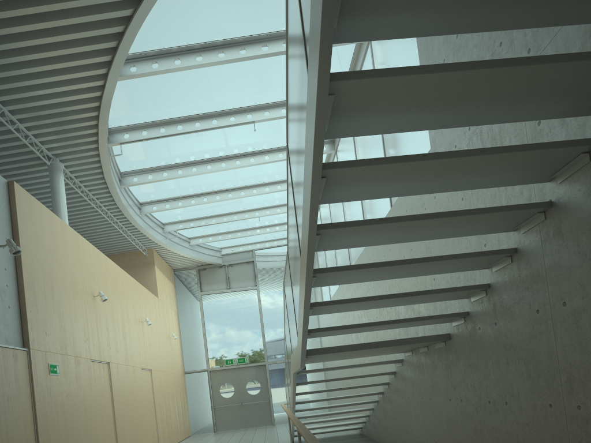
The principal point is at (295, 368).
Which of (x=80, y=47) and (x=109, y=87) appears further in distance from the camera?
(x=109, y=87)

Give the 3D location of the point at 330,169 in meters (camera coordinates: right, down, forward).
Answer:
(0.18, -1.03, 2.53)

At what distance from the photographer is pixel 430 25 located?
6.60 feet

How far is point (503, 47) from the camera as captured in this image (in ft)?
11.3

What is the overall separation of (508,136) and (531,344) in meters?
1.49

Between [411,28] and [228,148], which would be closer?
[411,28]

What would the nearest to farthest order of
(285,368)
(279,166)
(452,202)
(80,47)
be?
(452,202), (80,47), (285,368), (279,166)

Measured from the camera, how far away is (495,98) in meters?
2.33

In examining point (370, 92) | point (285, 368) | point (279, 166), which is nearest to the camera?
point (370, 92)

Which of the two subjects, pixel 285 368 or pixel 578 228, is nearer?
pixel 578 228

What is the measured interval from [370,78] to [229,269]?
1518cm

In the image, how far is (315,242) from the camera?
324cm

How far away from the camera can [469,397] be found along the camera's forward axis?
186 inches

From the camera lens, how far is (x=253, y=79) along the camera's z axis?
24.9 ft

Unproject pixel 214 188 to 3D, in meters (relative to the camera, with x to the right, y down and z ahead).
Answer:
(-1.91, -4.23, 11.55)

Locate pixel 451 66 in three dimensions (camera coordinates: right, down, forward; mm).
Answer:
(659, -1281, 2078)

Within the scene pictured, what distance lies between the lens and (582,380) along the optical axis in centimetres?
299

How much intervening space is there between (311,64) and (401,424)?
591cm

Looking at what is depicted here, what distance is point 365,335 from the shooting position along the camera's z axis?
363 inches

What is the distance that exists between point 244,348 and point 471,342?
41.5 feet

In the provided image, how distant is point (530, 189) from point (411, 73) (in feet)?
5.41

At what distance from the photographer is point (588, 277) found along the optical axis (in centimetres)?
283

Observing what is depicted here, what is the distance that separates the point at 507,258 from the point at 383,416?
16.7 ft
